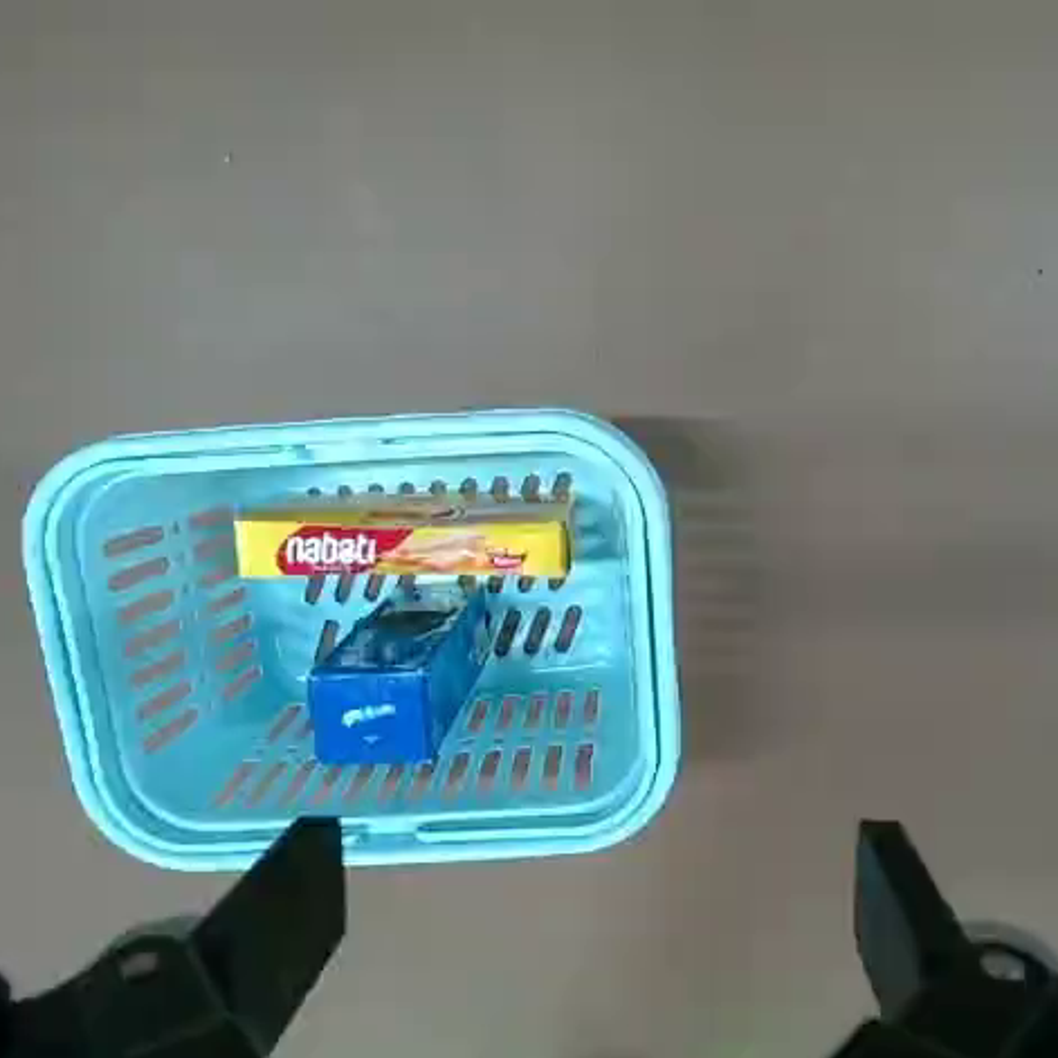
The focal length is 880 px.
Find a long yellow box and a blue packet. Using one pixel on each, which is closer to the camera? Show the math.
Long yellow box: at (369, 533), depth ≈ 51.5 cm
Blue packet: at (389, 690), depth ≈ 45.1 cm
Depths: 45.1 < 51.5
Closer: blue packet
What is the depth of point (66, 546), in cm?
44.1
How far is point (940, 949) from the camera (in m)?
0.10
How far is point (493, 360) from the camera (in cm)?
58.9
